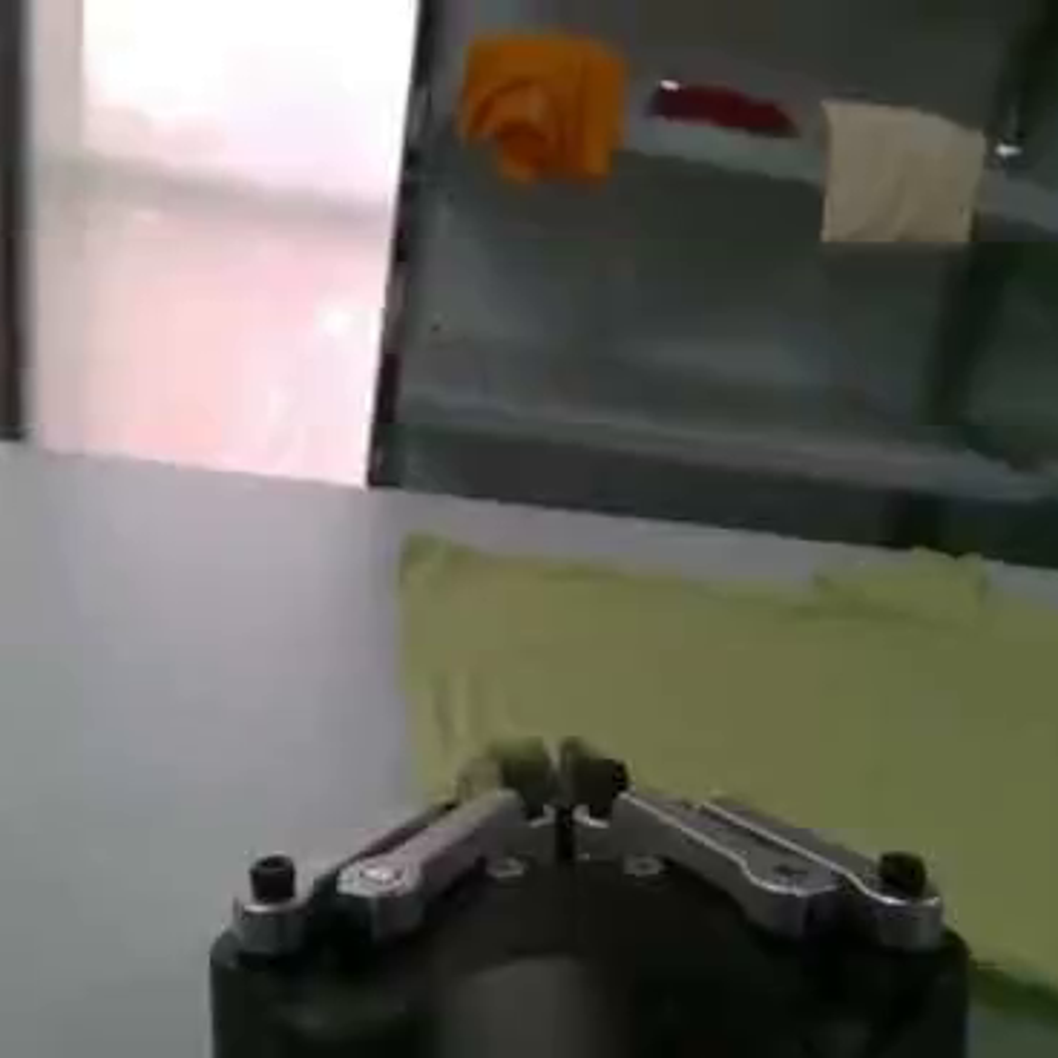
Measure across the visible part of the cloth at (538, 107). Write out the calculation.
Actual size ≈ 18.5 cm
Endpoints: (461, 107), (622, 107)
Size in pixels = 622 - 461 = 161 px
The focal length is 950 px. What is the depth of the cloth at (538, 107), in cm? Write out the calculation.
Depth = focal length · actual size / size in pixels = 950 · 18.5 / 161 = 109.2 cm
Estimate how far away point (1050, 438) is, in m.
1.413
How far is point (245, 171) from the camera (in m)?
1.617
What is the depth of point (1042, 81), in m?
1.402
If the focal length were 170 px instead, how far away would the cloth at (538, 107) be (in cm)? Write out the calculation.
Depth = focal length · actual size / size in pixels = 170 · 18.5 / 161 = 19.5 cm
